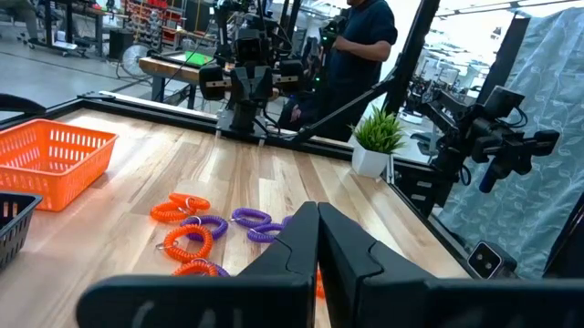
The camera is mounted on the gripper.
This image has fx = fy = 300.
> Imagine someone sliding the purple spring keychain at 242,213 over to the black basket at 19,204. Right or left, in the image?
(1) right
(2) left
(2)
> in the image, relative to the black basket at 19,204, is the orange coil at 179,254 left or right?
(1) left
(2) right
(2)
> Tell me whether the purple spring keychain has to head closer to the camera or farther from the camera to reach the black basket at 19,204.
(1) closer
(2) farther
(1)
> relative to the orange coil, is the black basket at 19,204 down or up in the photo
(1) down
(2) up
(2)
